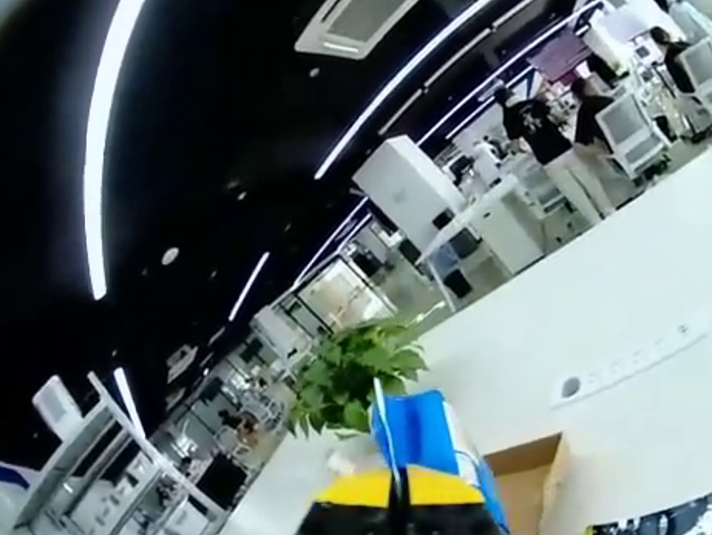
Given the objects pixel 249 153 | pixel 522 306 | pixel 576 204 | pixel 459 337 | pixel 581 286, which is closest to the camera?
pixel 581 286

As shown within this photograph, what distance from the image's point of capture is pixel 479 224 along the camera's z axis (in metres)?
3.063

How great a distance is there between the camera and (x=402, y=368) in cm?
69.1

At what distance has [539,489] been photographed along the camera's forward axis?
264mm

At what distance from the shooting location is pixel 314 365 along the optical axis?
0.666 metres

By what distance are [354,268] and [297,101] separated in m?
3.871

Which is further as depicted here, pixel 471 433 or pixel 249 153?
pixel 249 153

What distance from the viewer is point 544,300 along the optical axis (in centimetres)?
71.2

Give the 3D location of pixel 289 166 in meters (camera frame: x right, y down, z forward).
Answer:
(-0.837, -1.265, 3.860)

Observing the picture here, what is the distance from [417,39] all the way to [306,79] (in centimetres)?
164.9

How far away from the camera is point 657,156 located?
60.83 inches

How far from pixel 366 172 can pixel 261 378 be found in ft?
14.983

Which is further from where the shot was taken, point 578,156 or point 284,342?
point 284,342

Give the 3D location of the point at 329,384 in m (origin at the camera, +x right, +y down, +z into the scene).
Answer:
(-0.057, 0.234, 0.629)

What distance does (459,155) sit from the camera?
6275mm

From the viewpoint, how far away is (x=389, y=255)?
628.4 cm

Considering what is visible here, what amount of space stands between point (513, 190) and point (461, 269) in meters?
1.500

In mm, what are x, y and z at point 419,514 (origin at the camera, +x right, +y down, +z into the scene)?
(15, 65, 67)

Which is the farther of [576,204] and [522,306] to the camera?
[576,204]

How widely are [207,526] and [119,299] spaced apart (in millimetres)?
2450

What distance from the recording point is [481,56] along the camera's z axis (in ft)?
15.843

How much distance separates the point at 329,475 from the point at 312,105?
10.686 ft

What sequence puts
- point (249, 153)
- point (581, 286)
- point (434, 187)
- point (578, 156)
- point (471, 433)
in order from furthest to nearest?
point (434, 187) > point (249, 153) > point (578, 156) > point (581, 286) > point (471, 433)
